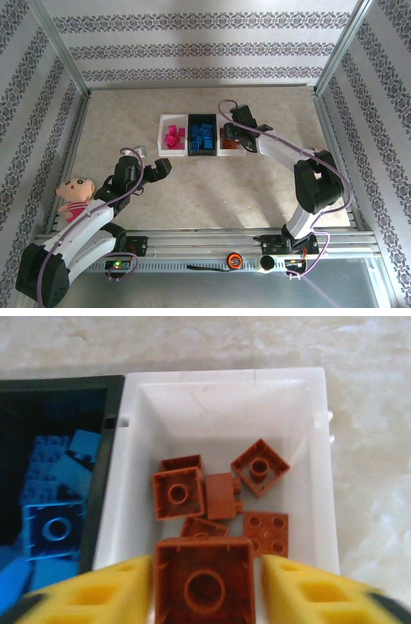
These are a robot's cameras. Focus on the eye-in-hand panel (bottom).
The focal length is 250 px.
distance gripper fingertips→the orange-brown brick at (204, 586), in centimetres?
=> It's 0.8 cm.
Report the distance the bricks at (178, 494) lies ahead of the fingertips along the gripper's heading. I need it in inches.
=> About 3.2 in, forward only.
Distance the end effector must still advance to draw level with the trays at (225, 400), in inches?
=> Around 3.9 in to go.
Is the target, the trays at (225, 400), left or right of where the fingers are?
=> That's right.
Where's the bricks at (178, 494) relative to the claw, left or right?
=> It's left for the bricks at (178, 494).
